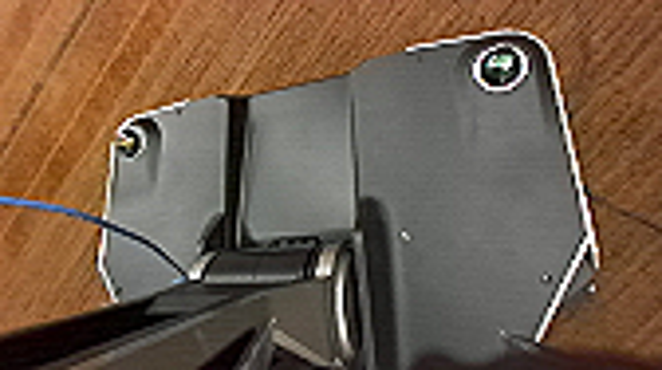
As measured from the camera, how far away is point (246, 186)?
0.531m

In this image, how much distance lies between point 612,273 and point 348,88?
512 millimetres

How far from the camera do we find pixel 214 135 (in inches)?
20.94

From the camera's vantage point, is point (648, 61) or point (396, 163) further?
point (648, 61)

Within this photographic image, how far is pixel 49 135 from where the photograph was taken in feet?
3.316

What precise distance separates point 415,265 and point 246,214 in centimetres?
25.8

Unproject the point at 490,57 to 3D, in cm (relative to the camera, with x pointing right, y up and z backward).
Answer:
(18.1, 14.5, -40.2)

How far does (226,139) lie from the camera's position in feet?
1.722

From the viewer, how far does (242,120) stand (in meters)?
0.548

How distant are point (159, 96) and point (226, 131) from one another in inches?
18.69

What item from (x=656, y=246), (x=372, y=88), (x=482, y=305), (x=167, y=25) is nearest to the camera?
(x=482, y=305)

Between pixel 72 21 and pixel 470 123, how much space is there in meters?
1.157

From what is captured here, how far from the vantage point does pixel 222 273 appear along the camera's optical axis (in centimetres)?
33.9

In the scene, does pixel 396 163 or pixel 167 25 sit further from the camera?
pixel 167 25

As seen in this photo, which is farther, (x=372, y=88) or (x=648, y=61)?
(x=648, y=61)

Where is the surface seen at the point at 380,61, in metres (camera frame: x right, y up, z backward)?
(0.063, 0.157, -0.450)

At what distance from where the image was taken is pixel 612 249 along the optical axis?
568 mm

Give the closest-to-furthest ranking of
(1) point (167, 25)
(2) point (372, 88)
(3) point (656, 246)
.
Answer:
(2) point (372, 88), (3) point (656, 246), (1) point (167, 25)

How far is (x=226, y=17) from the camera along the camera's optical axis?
84.3 centimetres

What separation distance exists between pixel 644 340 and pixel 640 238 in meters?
0.158

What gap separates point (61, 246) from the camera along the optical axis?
95.3 centimetres

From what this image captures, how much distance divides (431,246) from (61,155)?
106.0 cm

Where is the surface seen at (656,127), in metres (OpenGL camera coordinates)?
(0.517, 0.091, -0.563)
